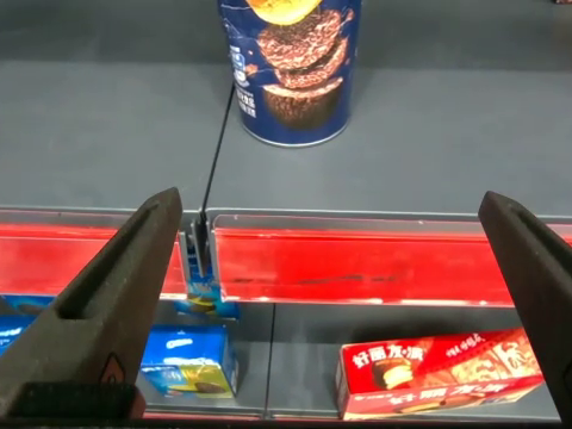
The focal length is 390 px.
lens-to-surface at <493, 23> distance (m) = 0.301
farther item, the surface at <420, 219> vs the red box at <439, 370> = red box at <439, 370>
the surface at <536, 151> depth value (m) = 0.211
